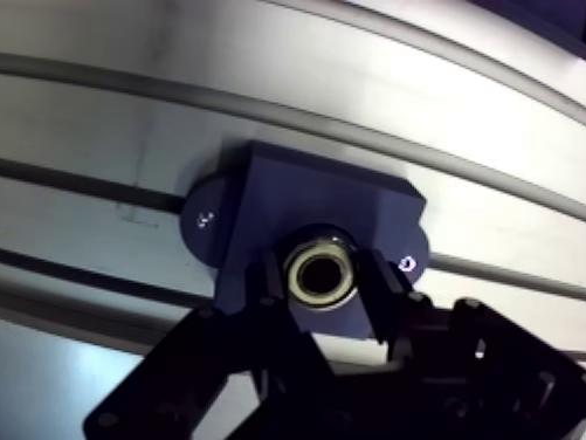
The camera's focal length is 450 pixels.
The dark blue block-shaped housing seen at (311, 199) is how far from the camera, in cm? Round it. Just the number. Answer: 18
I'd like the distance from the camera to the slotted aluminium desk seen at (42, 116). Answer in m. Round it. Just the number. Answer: 0.17
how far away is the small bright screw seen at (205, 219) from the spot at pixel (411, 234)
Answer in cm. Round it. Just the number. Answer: 9
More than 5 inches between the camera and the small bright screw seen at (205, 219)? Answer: yes
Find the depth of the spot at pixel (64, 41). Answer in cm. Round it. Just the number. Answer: 16
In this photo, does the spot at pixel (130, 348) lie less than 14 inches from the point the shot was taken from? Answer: yes
